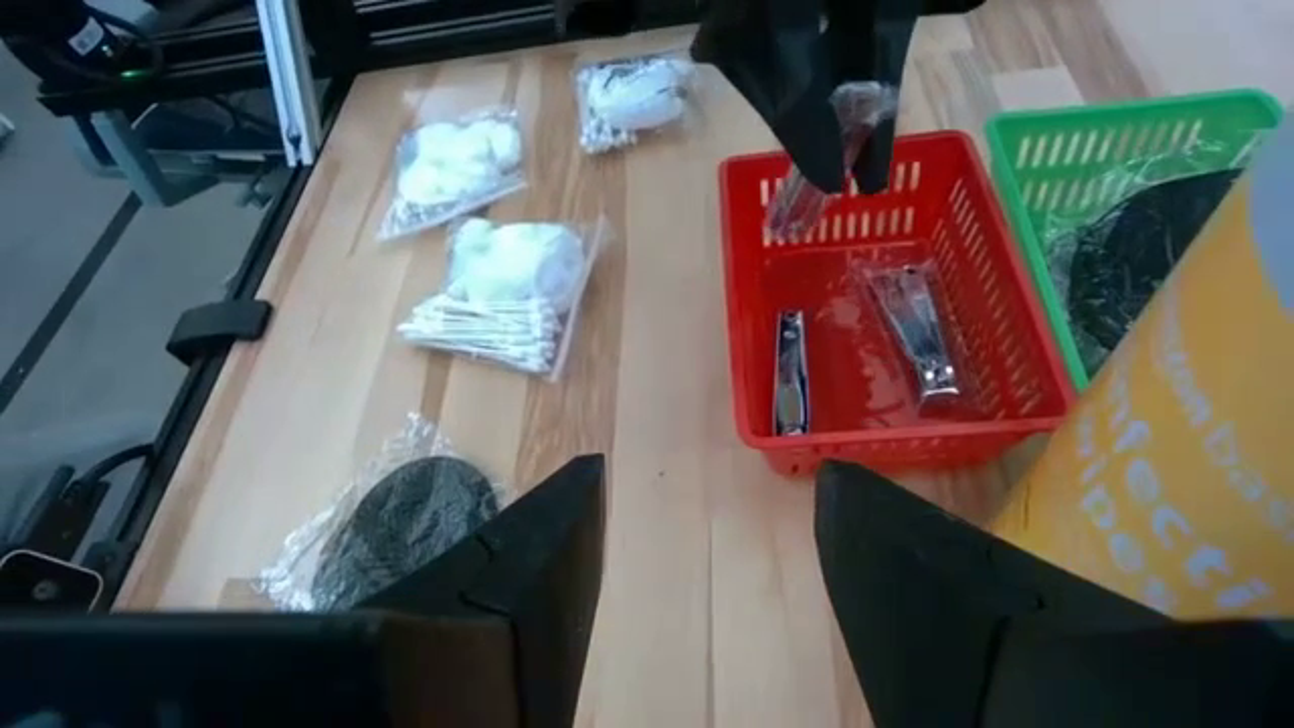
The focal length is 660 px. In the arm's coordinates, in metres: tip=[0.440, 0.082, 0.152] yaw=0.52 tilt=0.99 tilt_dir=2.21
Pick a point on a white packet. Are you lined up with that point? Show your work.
White packet: at (459, 170)
Where the gripper would land if lowered vertically: (752, 670)
Offset right in the picture ≈ -0.154 m
Offset up in the picture ≈ 0.281 m
Picture right, in the arm's axes = (cos(yaw), sin(yaw)) = (cos(0.52), sin(0.52)) = (0.868, 0.497)
Picture up, in the arm's axes = (-sin(yaw), cos(yaw)) = (-0.497, 0.868)
Move = offset right * picture right + offset up * picture up = -0.154 * (0.868, 0.497) + 0.281 * (-0.497, 0.868) = (-0.273, 0.167) m
New position = tip + move = (0.440, 0.082) + (-0.273, 0.167) = (0.167, 0.249) m
Length of the move = sqrt((-0.273)^2 + 0.167^2) = 0.320 m
Lined up (within 0.02 m)? 0.320 >= 0.02, so no
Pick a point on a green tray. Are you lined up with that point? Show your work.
Green tray: at (1080, 154)
Where the gripper would land if lowered vertically: (752, 670)
Offset right in the picture ≈ 0.171 m
Offset up in the picture ≈ 0.208 m
Picture right, in the arm's axes = (cos(yaw), sin(yaw)) = (cos(0.52), sin(0.52)) = (0.868, 0.497)
Picture up, in the arm's axes = (-sin(yaw), cos(yaw)) = (-0.497, 0.868)
Move = offset right * picture right + offset up * picture up = 0.171 * (0.868, 0.497) + 0.208 * (-0.497, 0.868) = (0.045, 0.266) m
New position = tip + move = (0.440, 0.082) + (0.045, 0.266) = (0.485, 0.348) m
Length of the move = sqrt(0.045^2 + 0.266^2) = 0.270 m
Lined up (within 0.02 m)? 0.270 >= 0.02, so no
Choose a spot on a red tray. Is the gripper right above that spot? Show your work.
Red tray: at (933, 221)
Where the gripper would land if lowered vertically: (752, 670)
Offset right in the picture ≈ 0.106 m
Offset up in the picture ≈ 0.197 m
Picture right, in the arm's axes = (cos(yaw), sin(yaw)) = (cos(0.52), sin(0.52)) = (0.868, 0.497)
Picture up, in the arm's axes = (-sin(yaw), cos(yaw)) = (-0.497, 0.868)
Move = offset right * picture right + offset up * picture up = 0.106 * (0.868, 0.497) + 0.197 * (-0.497, 0.868) = (-0.006, 0.224) m
New position = tip + move = (0.440, 0.082) + (-0.006, 0.224) = (0.434, 0.306) m
Length of the move = sqrt((-0.006)^2 + 0.224^2) = 0.224 m
Lined up (within 0.02 m)? 0.224 >= 0.02, so no
